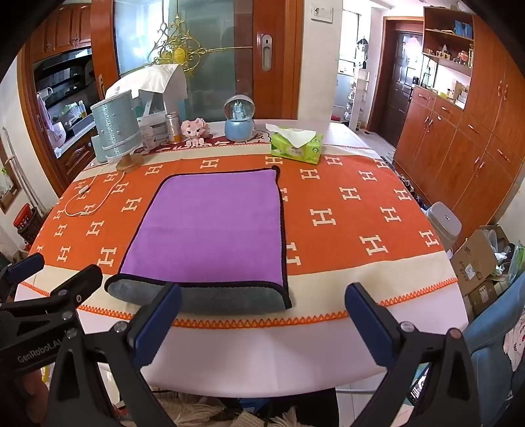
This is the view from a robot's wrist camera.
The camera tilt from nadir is 45°.
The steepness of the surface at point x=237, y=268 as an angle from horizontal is 1°.
